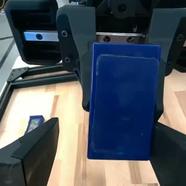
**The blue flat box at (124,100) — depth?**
8.2 cm.

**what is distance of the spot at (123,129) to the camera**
8.4 cm.

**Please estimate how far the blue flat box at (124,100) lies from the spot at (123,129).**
1.5 cm.

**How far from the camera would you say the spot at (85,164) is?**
31.9 cm.

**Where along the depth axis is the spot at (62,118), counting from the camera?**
39.9 cm.

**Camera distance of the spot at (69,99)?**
43.5 cm.

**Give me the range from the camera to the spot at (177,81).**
41.8 cm.

